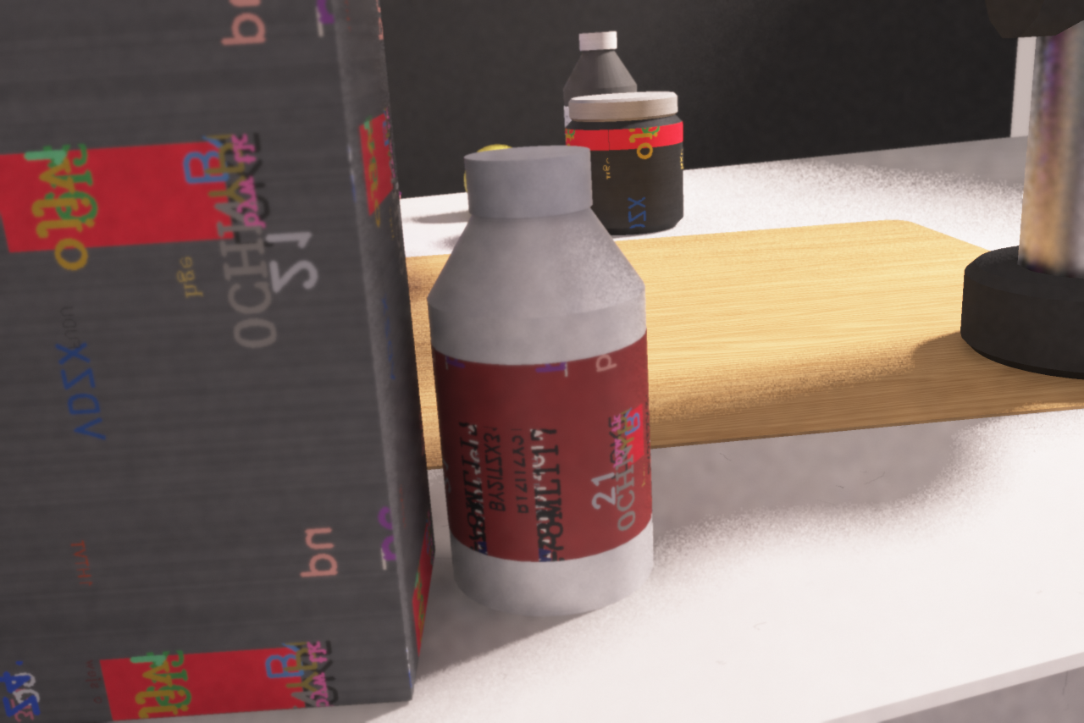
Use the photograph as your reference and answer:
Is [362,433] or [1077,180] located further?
[1077,180]

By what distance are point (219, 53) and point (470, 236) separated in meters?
0.077

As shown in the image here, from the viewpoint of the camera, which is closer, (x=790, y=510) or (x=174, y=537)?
(x=174, y=537)

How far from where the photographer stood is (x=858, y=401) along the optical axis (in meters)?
0.374

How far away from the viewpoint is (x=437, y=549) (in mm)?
286

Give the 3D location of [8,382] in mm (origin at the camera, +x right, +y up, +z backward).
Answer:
(-103, -4, -195)

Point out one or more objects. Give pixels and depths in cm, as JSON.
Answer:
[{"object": "jar", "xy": [632, 158], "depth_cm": 70.0}]

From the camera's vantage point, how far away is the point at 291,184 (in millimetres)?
185

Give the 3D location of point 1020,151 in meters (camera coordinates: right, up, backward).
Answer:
(0.487, 0.214, -1.030)

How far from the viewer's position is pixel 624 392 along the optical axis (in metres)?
0.240

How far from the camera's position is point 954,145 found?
1.112 meters

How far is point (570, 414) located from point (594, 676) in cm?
5.8

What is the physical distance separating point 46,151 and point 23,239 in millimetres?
17

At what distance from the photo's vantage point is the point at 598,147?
0.703 meters

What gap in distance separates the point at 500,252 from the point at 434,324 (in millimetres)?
25

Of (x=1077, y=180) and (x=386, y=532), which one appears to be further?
(x=1077, y=180)

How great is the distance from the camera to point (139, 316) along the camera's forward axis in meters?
0.192

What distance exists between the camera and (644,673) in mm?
224
